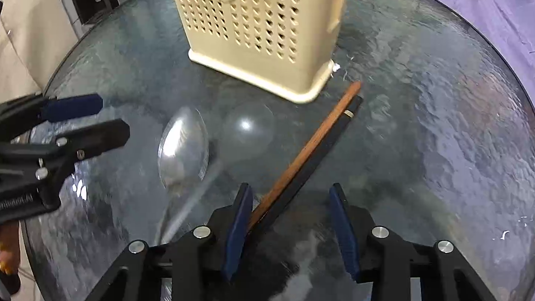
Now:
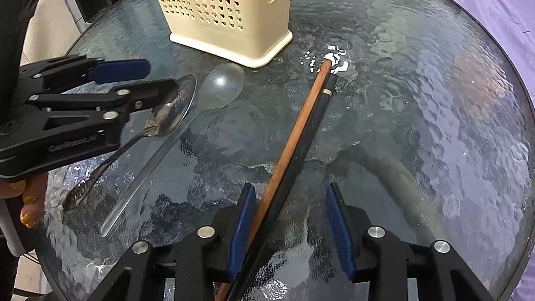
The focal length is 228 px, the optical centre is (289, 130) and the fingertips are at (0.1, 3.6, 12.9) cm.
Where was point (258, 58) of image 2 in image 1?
[304, 92]
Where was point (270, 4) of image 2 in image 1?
[329, 33]
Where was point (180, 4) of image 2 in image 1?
[209, 19]
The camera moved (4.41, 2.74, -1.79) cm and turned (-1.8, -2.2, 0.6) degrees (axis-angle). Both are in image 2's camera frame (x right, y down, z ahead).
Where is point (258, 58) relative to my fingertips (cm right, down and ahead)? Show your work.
Same point in image 1: (304, 92)
Lens distortion: small
Corrected for the turn = (304, 92) rotated by (1.8, 2.2, -0.6) degrees = (312, 84)
Shift in x = 312 - 258 = 54 px
Pixels from centre = 312 - 289 = 23 px
Depth = (focal length * move right - pixels from centre * move ahead) / shift = (228 * 4.41 - 23 * (-1.79)) / 54 = (1005.48 - (-41.17)) / 54 = 1046.65 / 54 = 19.4 cm
Right of the camera ≈ -2.8 cm
Down from the camera ≈ -6.3 cm
Offset = (right, down, depth) - fingertips = (-2.8, -6.3, 19.4) - (0.1, 3.6, 12.9) = (-2.9, -9.9, 6.5) cm
Would closing now pinch that exact spot? no
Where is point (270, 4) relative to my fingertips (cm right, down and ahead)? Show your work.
Same point in image 1: (329, 33)
Lens distortion: large, but it mostly cancels out here
Corrected for the turn = (329, 33) rotated by (1.8, 2.2, -0.6) degrees = (338, 23)
Shift in x = 338 - 270 = 68 px
Pixels from centre = 338 - 289 = 49 px
Depth = (focal length * move right - pixels from centre * move ahead) / shift = (228 * 4.41 - 49 * (-1.79)) / 68 = (1005.48 - (-87.71)) / 68 = 1093.19 / 68 = 16.1 cm
Right of the camera ≈ -1.5 cm
Down from the camera ≈ -9.9 cm
Offset = (right, down, depth) - fingertips = (-1.5, -9.9, 16.1) - (0.1, 3.6, 12.9) = (-1.6, -13.5, 3.2) cm
Would closing now pinch that exact spot? no
